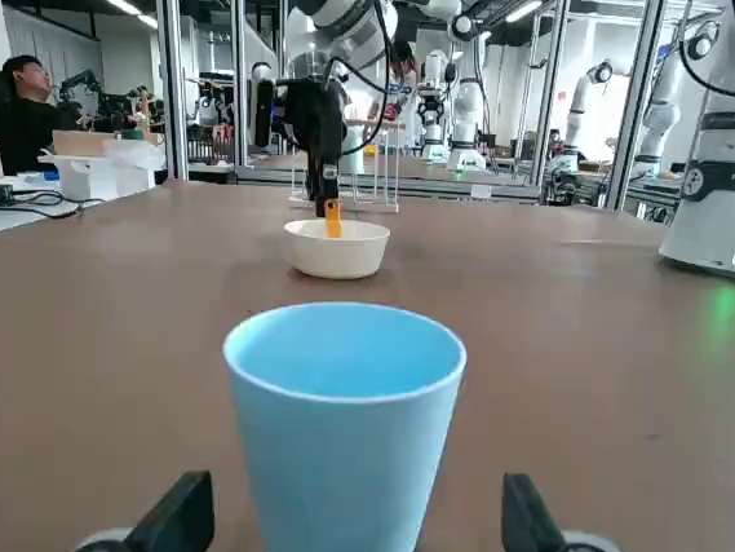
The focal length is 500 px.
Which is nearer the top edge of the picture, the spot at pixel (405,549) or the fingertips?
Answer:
the fingertips
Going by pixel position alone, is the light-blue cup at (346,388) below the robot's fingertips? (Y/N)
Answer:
N
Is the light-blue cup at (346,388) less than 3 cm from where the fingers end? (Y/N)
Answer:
N
